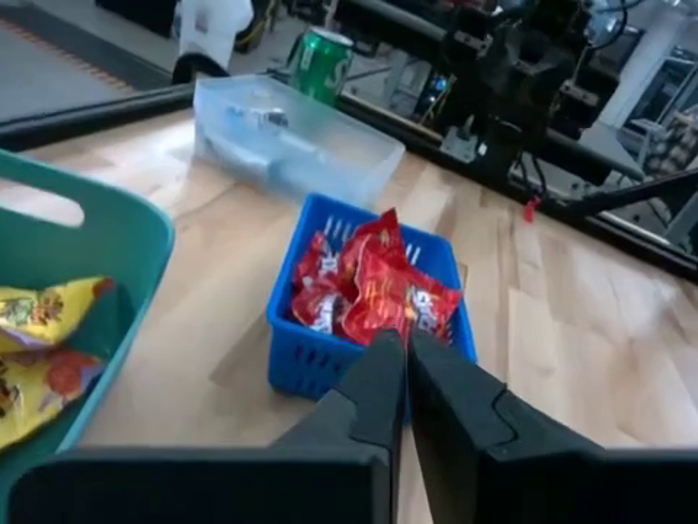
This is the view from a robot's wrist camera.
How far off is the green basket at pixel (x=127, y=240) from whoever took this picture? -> Roughly 22.5 cm.
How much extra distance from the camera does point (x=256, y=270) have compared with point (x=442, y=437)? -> Roughly 27.0 cm.
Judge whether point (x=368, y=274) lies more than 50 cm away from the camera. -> No.
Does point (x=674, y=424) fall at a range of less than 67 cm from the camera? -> Yes.
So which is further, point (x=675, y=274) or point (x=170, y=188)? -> Point (x=675, y=274).
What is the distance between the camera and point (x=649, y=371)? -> Roughly 41.9 cm.
